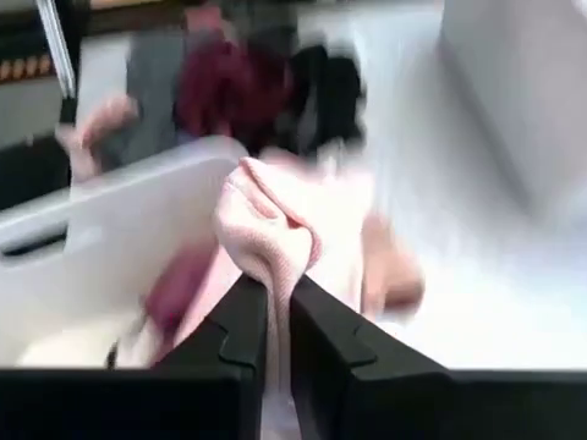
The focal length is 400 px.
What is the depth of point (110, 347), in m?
0.415
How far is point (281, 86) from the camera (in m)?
0.466
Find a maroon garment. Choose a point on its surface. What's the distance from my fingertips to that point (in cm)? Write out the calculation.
Where the fingertips would meet: at (275, 285), depth ≈ 10.9 cm
Maroon garment: at (236, 78), depth ≈ 44.5 cm
Ahead = object depth - fingertip depth = 44.5 - 10.9 = 33.6 cm
Right of the fingertips ≈ -1.1 cm
Down from the fingertips ≈ -17.5 cm
Straight-line distance = √(ahead² + right² + down²) = √(33.6² + (-1.1)² + (-17.5)²) = 37.9 cm
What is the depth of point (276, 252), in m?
0.093
